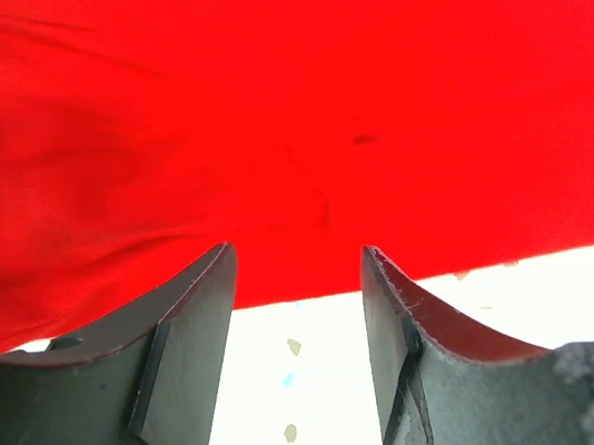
Along the gripper's axis, how far is the red cloth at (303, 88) ahead of the jaws?

12.1 cm.

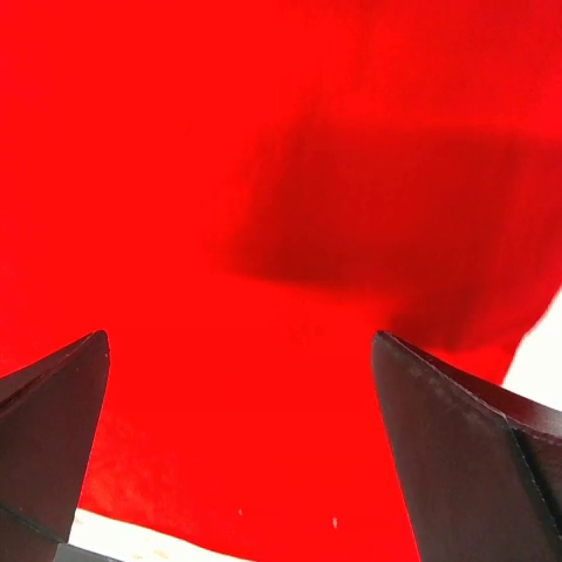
Along the gripper's axis, how far is the red cloth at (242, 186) ahead of the jaws?

3.3 cm.

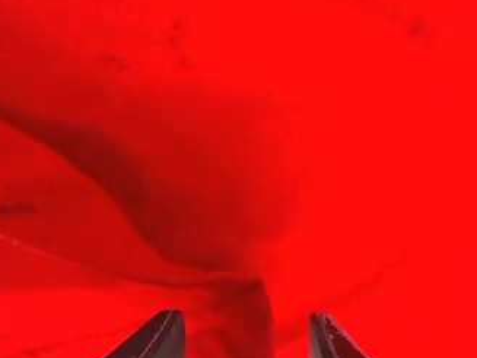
Along the gripper's axis, how far is the red cloth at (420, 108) ahead of the jaws?

5.4 cm.

